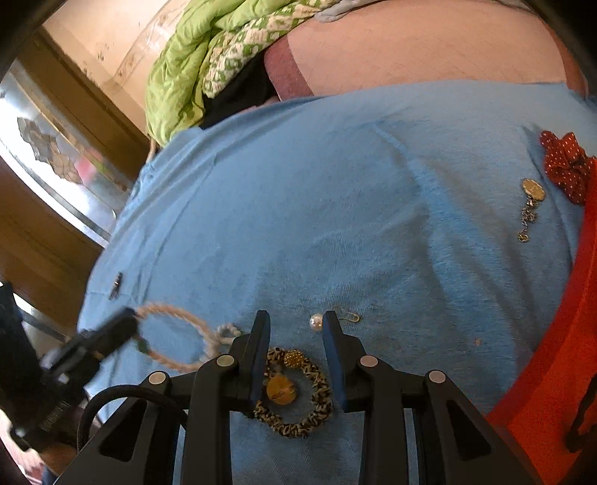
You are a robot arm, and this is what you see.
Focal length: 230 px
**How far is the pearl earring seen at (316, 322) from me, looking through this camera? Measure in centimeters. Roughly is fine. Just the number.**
15

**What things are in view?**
A blue cloth holds a pearl piece with a pin, a patterned bracelet-like loop, a beige loop, a gold piece with a dangling chain and a red dotted bow, with red and green fabrics nearby.

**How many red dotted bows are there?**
There is one red dotted bow.

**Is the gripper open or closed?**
It's open.

